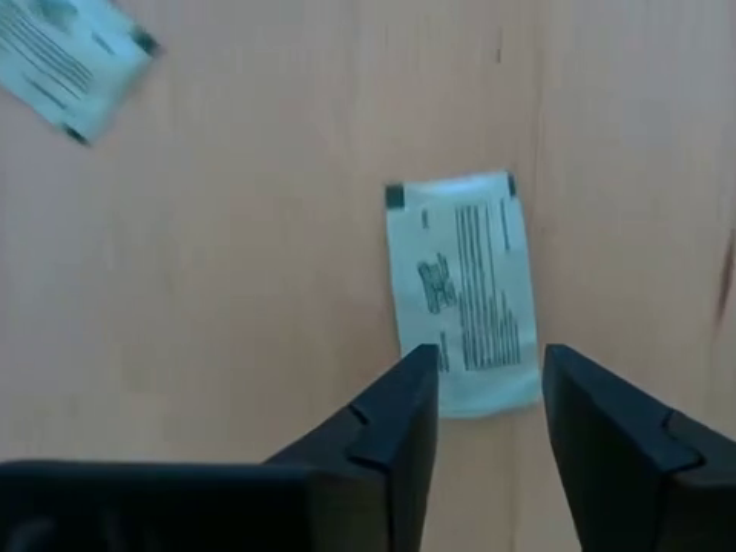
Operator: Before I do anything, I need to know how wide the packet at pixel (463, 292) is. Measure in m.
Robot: 0.04
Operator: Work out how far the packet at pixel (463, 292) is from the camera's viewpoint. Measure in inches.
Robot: 5
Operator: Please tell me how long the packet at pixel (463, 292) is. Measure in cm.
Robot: 6
